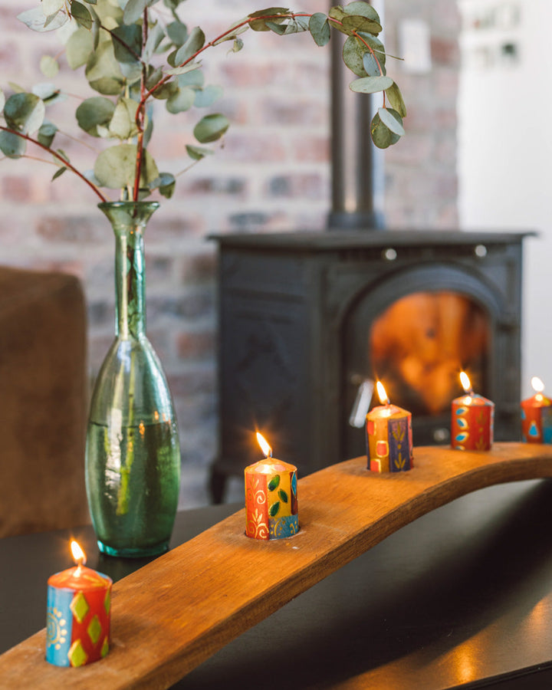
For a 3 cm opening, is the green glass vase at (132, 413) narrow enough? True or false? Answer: false
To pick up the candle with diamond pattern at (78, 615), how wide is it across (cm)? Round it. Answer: ~5 cm
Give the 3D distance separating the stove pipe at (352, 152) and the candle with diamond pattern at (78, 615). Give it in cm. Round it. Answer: ~188 cm
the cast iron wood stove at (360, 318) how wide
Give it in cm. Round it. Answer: ~58 cm
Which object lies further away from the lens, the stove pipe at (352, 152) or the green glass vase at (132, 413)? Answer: the stove pipe
